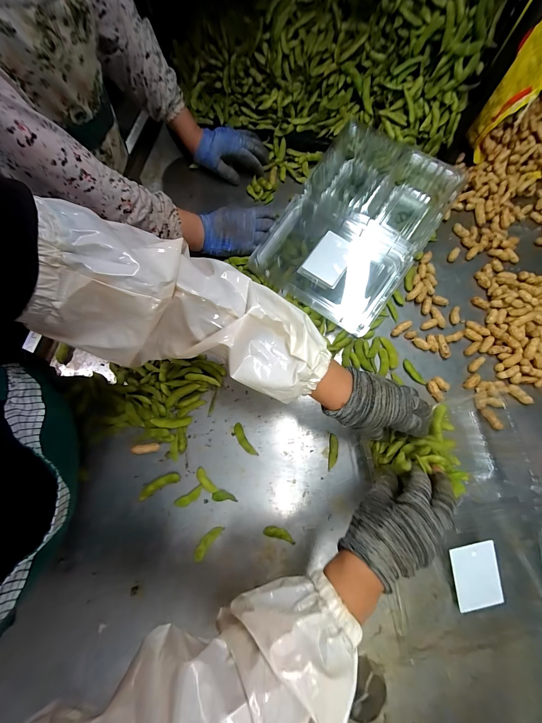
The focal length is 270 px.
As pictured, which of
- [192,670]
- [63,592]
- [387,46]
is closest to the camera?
[192,670]

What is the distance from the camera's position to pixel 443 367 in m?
0.445

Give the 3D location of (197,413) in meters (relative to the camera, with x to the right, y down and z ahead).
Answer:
(-0.112, 0.080, 0.406)

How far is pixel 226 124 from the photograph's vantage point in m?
0.553

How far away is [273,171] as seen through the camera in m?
0.550

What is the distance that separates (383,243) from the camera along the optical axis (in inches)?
17.83

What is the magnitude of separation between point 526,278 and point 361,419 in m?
0.451

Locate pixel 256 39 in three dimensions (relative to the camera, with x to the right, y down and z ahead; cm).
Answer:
(-2.8, -60.0, 49.5)

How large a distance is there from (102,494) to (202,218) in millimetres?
456

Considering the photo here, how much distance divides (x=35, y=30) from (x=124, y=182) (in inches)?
5.40

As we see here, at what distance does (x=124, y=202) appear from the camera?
1.086 ft

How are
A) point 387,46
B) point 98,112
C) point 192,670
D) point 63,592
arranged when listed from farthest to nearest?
point 387,46, point 98,112, point 63,592, point 192,670

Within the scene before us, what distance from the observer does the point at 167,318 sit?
267 mm

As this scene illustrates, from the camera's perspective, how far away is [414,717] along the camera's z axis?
0.312 meters

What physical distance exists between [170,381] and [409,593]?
1.419ft

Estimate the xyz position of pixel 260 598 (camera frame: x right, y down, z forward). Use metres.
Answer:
(-0.009, 0.212, 0.238)

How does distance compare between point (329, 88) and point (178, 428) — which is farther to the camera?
point (329, 88)

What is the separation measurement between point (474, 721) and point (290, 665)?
31.5 centimetres

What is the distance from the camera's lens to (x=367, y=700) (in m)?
0.316

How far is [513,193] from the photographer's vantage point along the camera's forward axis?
0.533m

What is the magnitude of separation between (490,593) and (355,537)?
0.803 ft

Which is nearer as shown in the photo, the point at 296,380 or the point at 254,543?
the point at 296,380

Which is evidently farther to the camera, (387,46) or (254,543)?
(387,46)
